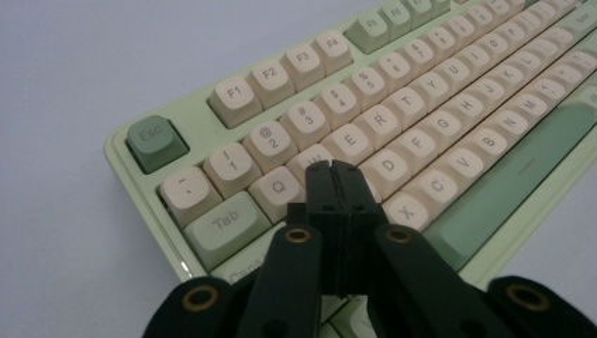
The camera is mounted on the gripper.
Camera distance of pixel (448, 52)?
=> Around 16.6 centimetres.
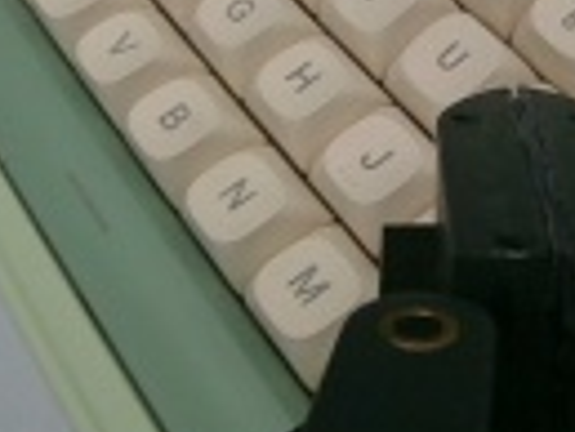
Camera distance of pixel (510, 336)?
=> Around 7.4 centimetres.
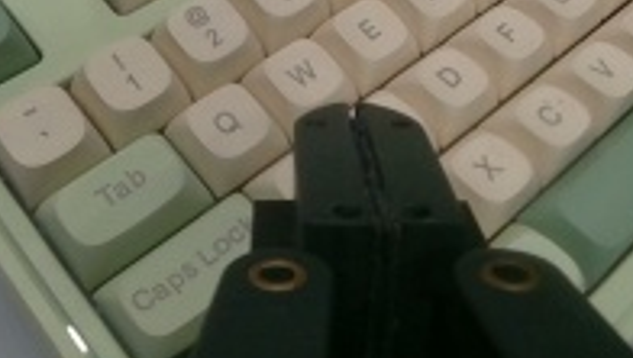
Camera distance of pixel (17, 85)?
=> Around 13.4 centimetres.
